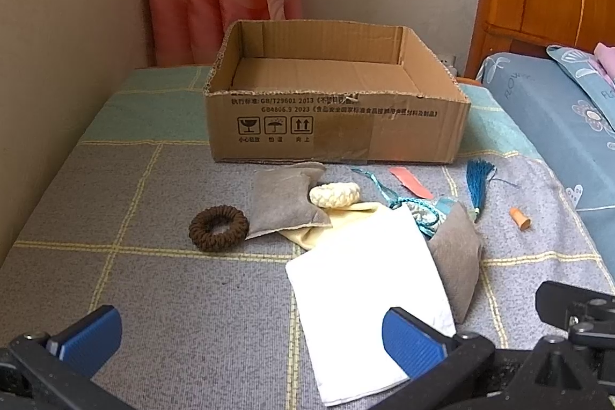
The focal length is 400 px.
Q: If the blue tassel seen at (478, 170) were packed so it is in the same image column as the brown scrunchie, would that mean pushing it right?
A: No.
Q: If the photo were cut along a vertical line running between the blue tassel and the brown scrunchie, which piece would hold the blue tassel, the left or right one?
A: Right.
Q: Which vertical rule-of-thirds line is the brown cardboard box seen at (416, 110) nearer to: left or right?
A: Right.
